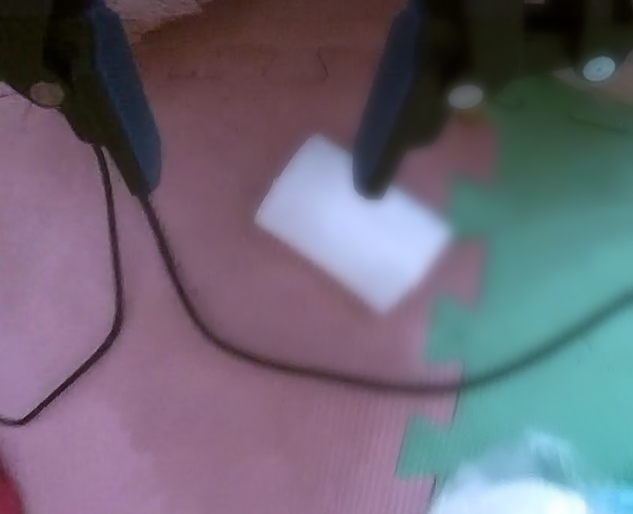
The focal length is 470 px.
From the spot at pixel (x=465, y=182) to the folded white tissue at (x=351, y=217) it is 60mm.
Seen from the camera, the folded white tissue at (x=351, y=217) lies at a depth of 220mm.
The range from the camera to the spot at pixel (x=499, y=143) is 220mm.
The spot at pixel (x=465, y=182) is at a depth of 223mm.
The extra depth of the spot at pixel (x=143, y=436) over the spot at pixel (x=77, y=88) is 169mm.
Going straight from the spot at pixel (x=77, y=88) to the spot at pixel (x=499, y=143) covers 201mm.
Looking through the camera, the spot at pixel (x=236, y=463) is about 231mm away.
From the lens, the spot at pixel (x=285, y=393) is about 230mm away.
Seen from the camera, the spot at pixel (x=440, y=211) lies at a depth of 224mm.
